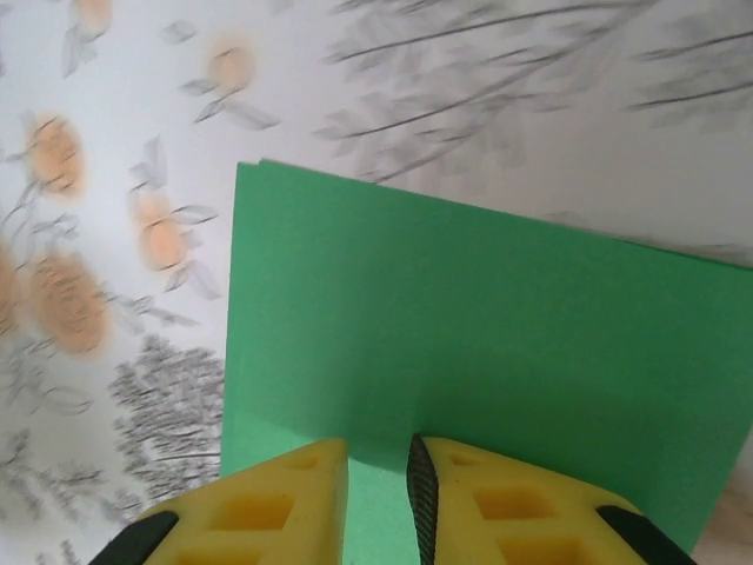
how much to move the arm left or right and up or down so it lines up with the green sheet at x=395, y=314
Right: 2 mm, then up: 29 mm.
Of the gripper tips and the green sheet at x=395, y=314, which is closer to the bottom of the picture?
The gripper tips.
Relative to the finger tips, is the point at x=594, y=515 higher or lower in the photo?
Lower.
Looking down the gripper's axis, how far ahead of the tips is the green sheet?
~7 mm.
